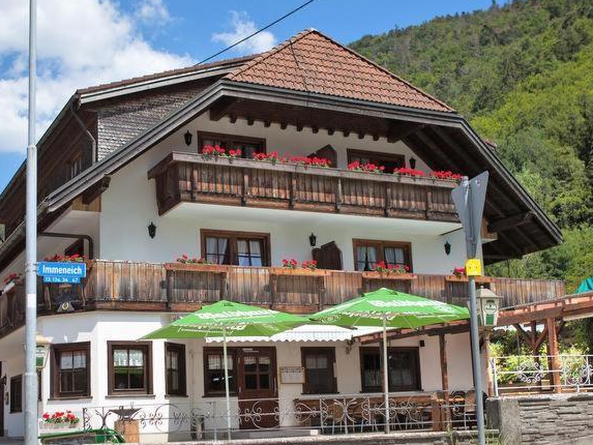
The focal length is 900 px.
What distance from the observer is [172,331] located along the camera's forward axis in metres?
16.7

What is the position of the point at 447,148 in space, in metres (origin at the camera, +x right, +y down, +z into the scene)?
(4.44, -2.17, 26.67)

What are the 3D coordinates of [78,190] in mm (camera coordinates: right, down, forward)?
(-4992, -723, 20444)

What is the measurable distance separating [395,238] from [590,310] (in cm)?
565

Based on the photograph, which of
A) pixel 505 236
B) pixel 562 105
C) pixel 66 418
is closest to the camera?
pixel 66 418

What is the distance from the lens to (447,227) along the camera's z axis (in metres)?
25.8

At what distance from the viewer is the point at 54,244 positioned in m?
25.3

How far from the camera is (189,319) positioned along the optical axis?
1580 cm

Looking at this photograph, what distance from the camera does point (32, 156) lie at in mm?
14223

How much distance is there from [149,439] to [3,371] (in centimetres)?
1385

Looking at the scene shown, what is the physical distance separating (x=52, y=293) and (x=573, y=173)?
54870mm

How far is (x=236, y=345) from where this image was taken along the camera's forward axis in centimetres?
2249

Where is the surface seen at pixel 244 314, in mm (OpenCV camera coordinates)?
(-919, 1627, 15899)

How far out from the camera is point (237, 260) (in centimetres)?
2354

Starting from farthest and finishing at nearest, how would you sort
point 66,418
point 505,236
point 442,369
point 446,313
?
point 505,236 → point 442,369 → point 66,418 → point 446,313

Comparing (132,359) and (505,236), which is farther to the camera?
(505,236)

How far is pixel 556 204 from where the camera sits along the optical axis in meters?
65.7

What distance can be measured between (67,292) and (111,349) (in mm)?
1645

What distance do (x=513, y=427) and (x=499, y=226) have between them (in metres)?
14.5

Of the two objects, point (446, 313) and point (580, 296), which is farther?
point (580, 296)

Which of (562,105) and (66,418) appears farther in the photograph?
(562,105)

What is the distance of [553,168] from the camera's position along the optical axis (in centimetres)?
7059

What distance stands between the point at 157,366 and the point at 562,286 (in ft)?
40.2
